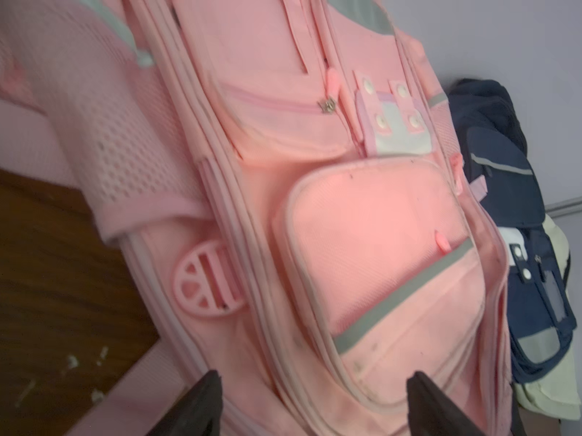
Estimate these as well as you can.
The camera sees pixel (78, 46) at a depth of 0.110m.
In camera coordinates, pixel (438, 42) has a depth of 0.387m.
From the lens, pixel (487, 365) is about 0.207m away.
The distance between the camera and pixel (361, 193) comes out to 0.156m.
From the camera's viewpoint, the closer of pixel (139, 137) and pixel (265, 99) is pixel (139, 137).
The estimated distance from pixel (184, 291) to pixel (361, 193) is 0.112m.
The camera is separated from pixel (184, 291) by 0.106m.
Measured in 3D, the distance from pixel (78, 46) to pixel (438, 42) is 0.477m.
